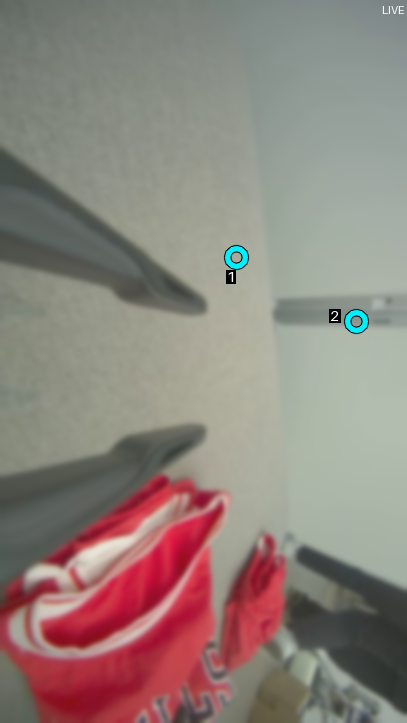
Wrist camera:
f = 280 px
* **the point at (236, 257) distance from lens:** 307 mm
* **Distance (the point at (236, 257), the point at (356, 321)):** 463 mm
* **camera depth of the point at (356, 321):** 649 mm
